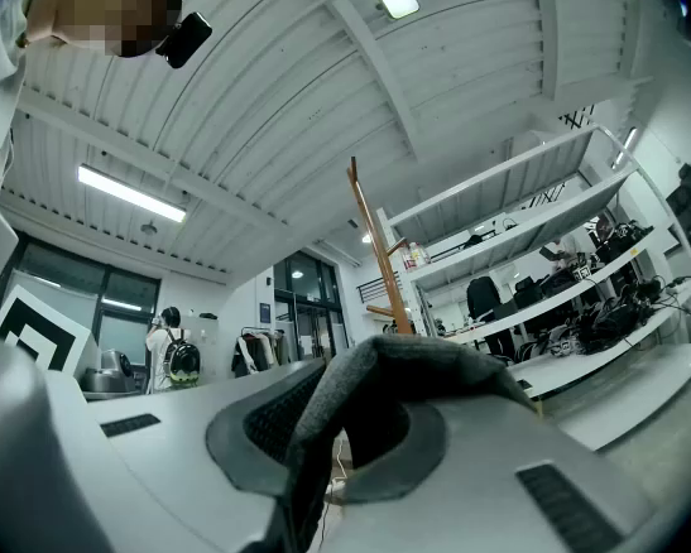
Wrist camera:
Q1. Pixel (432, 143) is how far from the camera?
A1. Pixel (432, 143) sits about 175.2 cm away.

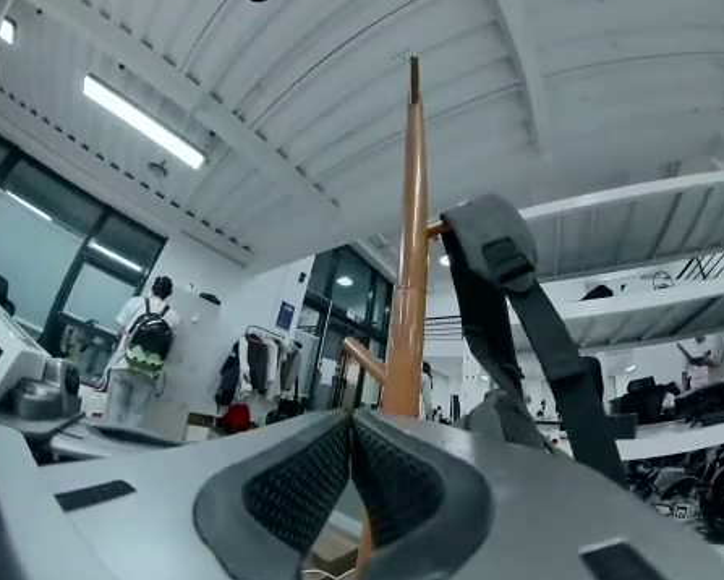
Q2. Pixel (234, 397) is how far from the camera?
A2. Pixel (234, 397) sits about 287.0 cm away.

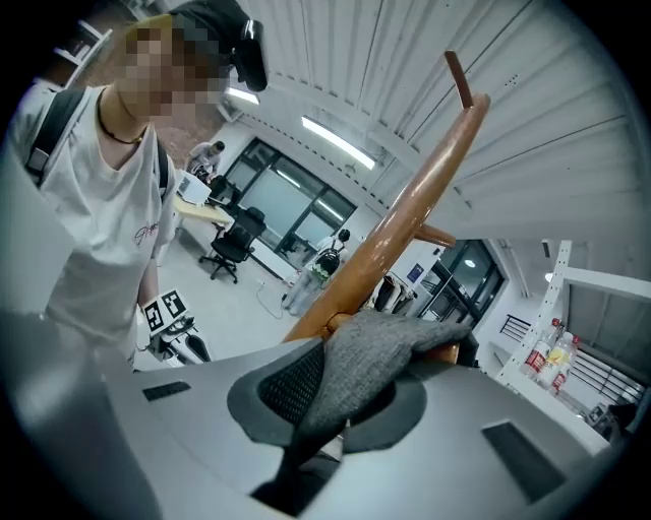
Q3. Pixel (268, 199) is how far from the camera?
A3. Pixel (268, 199) sits about 364.6 cm away.

